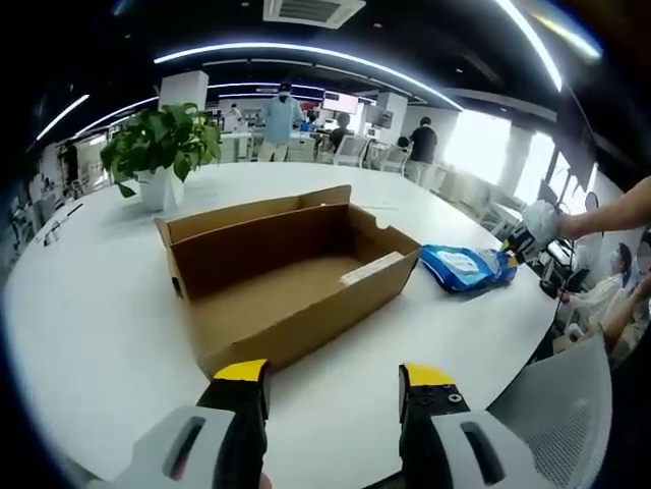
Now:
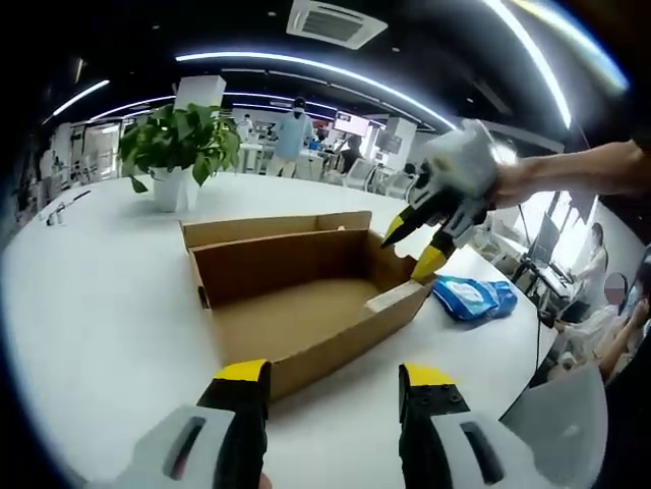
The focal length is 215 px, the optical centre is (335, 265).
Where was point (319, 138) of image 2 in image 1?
[310, 119]
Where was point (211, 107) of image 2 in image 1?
[185, 105]
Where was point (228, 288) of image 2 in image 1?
[209, 277]
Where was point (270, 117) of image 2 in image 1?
[257, 104]
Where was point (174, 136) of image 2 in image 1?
[151, 138]
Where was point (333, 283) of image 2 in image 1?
[316, 262]
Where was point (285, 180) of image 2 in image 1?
[273, 165]
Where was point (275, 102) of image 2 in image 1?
[261, 89]
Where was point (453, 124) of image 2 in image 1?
[445, 96]
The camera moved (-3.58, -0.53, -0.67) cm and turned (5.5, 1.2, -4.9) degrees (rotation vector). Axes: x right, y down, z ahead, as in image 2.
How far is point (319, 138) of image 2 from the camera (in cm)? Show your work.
Match in image 1: (310, 119)
Lens distortion: too large to triangulate
Estimated depth ≈ 510.9 cm
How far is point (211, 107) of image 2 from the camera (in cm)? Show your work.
Match in image 1: (185, 105)
Lens distortion: too large to triangulate
Estimated depth ≈ 33.2 cm
